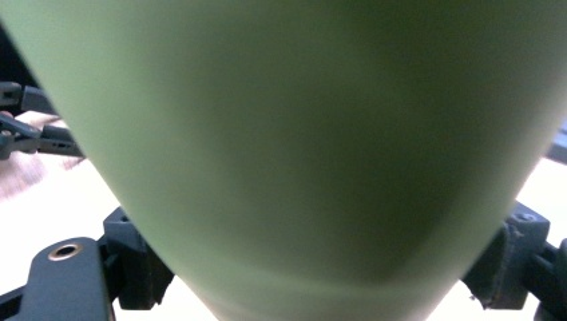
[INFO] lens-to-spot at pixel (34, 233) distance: 218 millimeters
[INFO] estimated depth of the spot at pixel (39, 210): 233 millimeters
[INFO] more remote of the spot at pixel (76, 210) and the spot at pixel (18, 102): the spot at pixel (18, 102)
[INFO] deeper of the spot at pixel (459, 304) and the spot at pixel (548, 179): the spot at pixel (548, 179)
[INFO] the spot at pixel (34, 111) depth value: 296 millimeters
